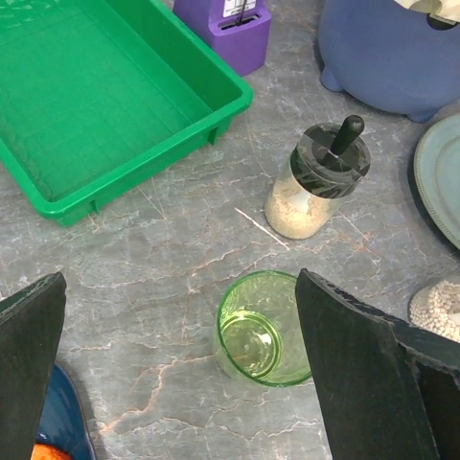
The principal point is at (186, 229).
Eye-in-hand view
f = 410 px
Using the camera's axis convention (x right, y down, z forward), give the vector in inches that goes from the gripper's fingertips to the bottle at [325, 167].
4.5, -2.8, 7.2
